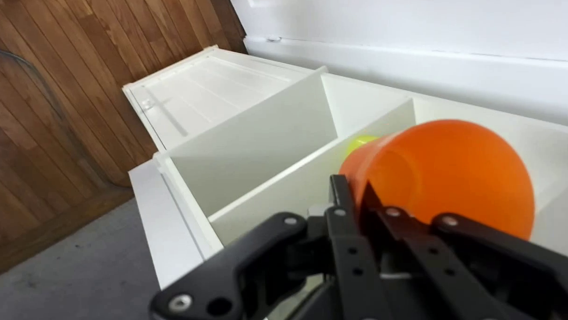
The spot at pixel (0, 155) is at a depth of 124.9 centimeters.
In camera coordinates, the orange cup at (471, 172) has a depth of 18.2 centimeters.
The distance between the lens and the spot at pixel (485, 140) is 16.8 centimeters.
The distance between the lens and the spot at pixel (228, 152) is 67.9 centimeters.
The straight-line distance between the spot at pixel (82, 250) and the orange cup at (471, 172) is 164.7 centimeters.
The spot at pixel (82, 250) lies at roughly 146.8 centimeters from the camera.
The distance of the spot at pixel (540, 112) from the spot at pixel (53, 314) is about 185.6 centimeters.
